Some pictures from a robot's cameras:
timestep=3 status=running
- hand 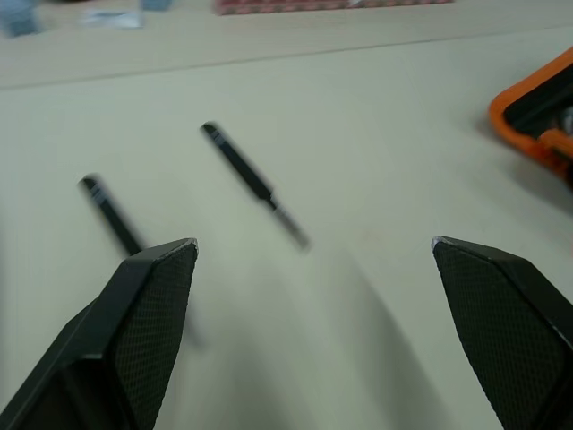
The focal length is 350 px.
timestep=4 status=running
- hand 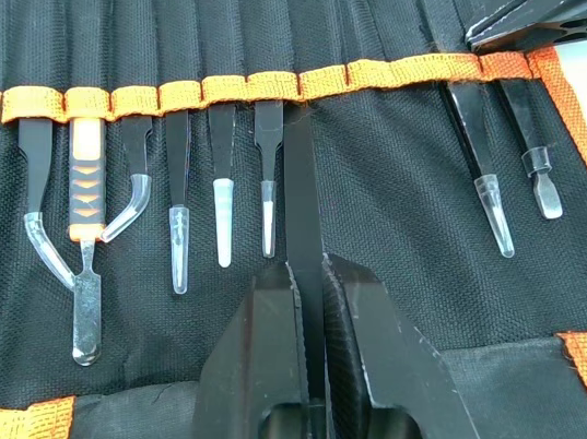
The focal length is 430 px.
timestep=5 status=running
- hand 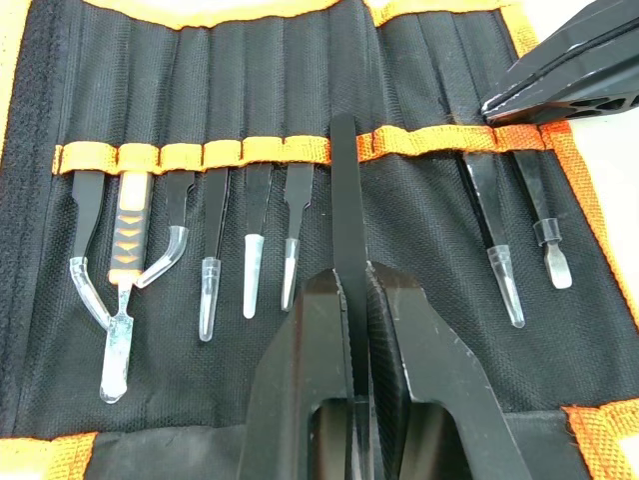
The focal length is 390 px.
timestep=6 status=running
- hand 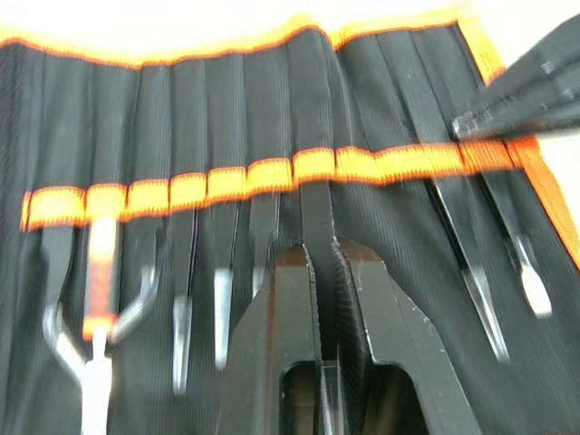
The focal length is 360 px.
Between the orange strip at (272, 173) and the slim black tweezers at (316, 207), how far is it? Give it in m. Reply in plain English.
roughly 0.022 meters

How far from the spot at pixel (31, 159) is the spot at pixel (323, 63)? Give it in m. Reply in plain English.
It's about 0.109 meters.

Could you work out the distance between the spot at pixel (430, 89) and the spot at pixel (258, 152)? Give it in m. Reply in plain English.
My estimate is 0.068 meters.

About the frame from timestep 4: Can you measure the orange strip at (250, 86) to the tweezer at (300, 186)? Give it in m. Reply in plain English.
roughly 0.038 meters

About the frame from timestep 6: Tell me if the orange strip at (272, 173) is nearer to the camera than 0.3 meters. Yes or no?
Yes.

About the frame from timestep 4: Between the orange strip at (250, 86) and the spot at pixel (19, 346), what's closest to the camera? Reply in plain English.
Going with the spot at pixel (19, 346).

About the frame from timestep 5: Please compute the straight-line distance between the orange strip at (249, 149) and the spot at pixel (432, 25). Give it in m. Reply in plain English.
My estimate is 0.090 meters.

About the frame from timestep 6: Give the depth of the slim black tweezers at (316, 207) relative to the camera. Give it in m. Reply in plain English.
I'd say 0.108 meters.

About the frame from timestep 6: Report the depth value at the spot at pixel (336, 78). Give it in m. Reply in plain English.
The spot at pixel (336, 78) sits about 0.133 meters away.

